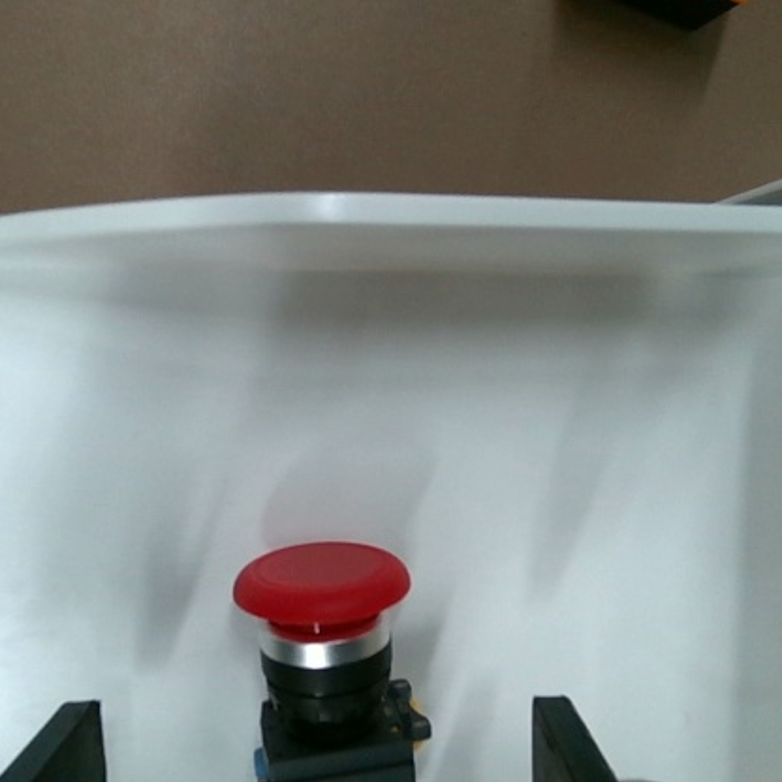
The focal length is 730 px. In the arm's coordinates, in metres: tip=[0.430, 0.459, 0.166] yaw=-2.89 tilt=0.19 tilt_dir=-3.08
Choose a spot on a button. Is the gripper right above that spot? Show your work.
Button: at (326, 717)
Where the gripper would land: (317, 711)
Gap right in the picture ≈ 0.001 m
Gap up in the picture ≈ 0.002 m
Picture right, in the arm's axes = (cos(yaw), sin(yaw)) = (cos(-2.89), sin(-2.89)) = (-0.969, -0.249)
Picture up, in the arm's axes = (-sin(yaw), cos(yaw)) = (0.249, -0.969)
Move = gap right × picture right + gap up × picture up = 0.001 × (-0.969, -0.249) + 0.002 × (0.249, -0.969) = (0.000, -0.002) m
Target = tip + move = (0.430, 0.459) + (0.000, -0.002) = (0.430, 0.457) m
Length of the move = √(0.000² + (-0.002)²) = 0.002 m
Lined up (within 0.02 m)? 0.002 < 0.02, so yes
